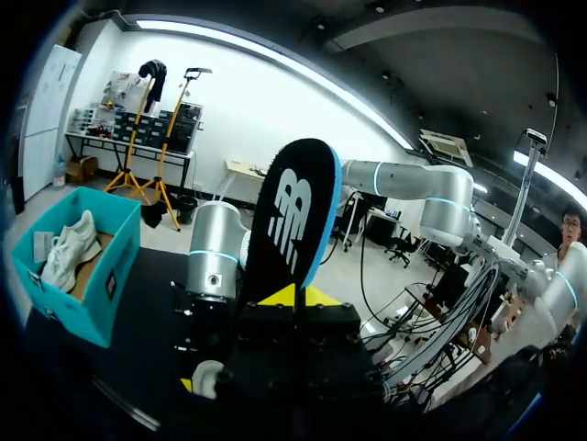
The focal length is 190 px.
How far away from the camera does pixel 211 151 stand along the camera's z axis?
8.482ft

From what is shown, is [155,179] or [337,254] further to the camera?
[337,254]

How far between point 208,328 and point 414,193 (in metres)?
0.506

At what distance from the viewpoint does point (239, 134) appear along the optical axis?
2.656 m

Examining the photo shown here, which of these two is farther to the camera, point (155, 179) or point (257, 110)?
point (257, 110)

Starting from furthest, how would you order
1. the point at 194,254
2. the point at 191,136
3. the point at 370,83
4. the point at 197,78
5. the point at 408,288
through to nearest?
the point at 370,83, the point at 191,136, the point at 197,78, the point at 408,288, the point at 194,254

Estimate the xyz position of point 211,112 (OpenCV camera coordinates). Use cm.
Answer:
(-125.6, -151.1, 232.4)

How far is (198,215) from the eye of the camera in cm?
35.2

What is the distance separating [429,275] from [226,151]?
5038 millimetres

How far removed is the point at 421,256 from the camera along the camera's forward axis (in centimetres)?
488.0

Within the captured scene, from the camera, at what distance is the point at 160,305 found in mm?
350

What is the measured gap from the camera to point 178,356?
26.0cm

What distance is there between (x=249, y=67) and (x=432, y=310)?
11.402 feet

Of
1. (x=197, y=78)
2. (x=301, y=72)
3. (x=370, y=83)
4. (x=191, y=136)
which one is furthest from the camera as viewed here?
(x=370, y=83)

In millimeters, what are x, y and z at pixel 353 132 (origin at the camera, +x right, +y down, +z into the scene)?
(1092, -1632, 3425)

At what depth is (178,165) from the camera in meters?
2.479

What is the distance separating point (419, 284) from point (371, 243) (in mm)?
3194

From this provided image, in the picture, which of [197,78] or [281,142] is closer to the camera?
[197,78]

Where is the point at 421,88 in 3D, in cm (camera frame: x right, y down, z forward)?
(221.1, -227.9, 235.2)

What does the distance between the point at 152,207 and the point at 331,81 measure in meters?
3.141

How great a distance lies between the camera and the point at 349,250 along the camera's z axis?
338.7 centimetres

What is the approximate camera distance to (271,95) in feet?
8.407

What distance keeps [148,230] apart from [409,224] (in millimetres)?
5241
